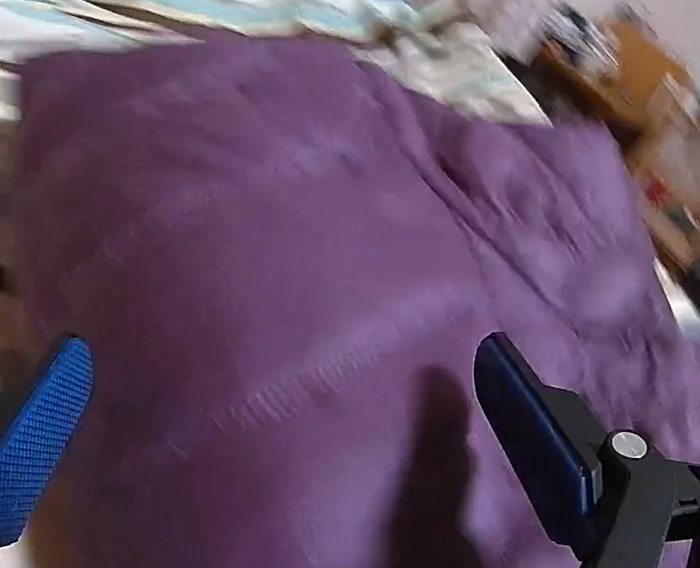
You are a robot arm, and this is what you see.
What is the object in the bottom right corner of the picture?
It is one of the gripper's fingers, with its black joint.
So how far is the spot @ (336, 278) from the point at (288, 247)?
Roughly 15 mm.
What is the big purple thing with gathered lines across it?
a piece of fabric
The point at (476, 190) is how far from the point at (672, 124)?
Roughly 1861 mm.
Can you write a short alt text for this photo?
A gripper with two blue-tipped fingers reaches over purple fabric spread on a striped cloth.
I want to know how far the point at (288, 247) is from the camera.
Roughly 131 mm.
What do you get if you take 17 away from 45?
28
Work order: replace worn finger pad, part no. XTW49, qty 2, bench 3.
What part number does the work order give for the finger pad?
XTW49
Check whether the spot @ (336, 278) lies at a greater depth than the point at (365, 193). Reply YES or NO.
NO.
